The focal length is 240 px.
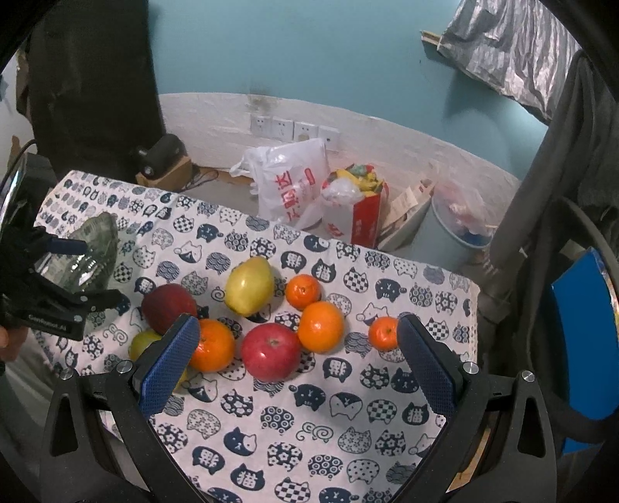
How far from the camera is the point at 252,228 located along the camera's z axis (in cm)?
38.2

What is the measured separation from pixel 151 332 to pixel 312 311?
0.663 ft

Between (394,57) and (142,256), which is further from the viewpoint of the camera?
(394,57)

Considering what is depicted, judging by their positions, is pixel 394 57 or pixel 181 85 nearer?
pixel 394 57

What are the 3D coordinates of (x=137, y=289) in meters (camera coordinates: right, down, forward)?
(-0.253, 0.060, 0.309)

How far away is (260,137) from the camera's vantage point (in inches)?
32.86

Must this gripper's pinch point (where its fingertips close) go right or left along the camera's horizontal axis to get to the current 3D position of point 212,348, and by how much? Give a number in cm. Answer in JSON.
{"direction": "left", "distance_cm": 9.9}

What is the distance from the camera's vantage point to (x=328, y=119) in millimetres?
698

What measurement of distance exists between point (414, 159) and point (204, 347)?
2.559ft

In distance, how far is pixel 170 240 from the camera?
1.202ft

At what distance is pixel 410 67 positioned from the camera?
0.469 m

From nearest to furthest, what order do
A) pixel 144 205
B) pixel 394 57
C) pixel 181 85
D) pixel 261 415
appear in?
1. pixel 261 415
2. pixel 144 205
3. pixel 394 57
4. pixel 181 85

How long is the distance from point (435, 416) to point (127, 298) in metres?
0.482

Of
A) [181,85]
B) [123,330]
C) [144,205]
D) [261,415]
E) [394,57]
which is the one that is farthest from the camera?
[181,85]

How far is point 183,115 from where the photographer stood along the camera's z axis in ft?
2.767

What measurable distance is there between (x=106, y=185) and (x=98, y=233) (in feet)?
0.496

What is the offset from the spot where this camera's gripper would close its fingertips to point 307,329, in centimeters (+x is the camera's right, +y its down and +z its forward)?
(0.9, 5.5, 13.8)

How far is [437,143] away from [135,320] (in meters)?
0.875

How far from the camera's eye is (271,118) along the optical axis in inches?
30.06

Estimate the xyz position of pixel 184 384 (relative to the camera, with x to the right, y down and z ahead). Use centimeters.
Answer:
(-14.9, 17.4, 25.0)

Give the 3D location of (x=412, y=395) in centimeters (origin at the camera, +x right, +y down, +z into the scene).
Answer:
(15.2, 19.4, 25.0)

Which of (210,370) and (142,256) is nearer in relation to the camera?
(210,370)

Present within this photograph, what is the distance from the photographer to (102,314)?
266 mm

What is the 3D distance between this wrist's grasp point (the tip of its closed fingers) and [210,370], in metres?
0.189

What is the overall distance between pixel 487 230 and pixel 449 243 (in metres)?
0.128

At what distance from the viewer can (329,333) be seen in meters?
0.260

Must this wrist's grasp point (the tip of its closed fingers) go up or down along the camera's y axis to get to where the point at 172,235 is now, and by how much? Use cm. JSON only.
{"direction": "up", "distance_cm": 6.2}
